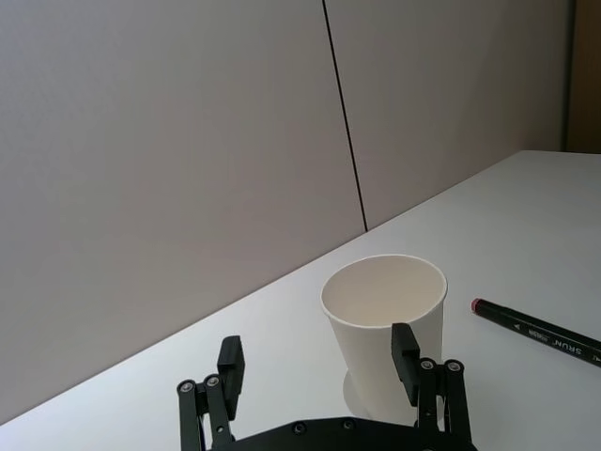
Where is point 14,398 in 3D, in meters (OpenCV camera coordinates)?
(-0.288, 0.179, 0.367)

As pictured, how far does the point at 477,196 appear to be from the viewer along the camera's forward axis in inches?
24.59

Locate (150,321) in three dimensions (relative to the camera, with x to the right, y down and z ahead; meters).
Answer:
(-0.179, 0.120, 0.434)

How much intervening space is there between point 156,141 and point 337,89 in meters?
0.253

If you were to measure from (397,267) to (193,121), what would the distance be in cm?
27.5

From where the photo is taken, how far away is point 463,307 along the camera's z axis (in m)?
0.389

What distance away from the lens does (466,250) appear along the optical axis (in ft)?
1.599

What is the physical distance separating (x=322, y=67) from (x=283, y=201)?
18.6 centimetres

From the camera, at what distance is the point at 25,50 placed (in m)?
0.320

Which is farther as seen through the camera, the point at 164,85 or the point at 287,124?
the point at 287,124

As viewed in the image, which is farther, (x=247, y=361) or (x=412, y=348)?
(x=247, y=361)

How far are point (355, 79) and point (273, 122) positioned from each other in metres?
0.143

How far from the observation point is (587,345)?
291mm

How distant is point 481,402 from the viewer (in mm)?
286

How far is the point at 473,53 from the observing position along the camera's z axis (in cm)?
62.2

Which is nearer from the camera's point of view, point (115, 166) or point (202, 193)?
point (115, 166)

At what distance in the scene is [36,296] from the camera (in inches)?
14.26

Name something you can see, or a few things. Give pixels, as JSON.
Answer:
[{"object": "cup wall", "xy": [384, 318]}]
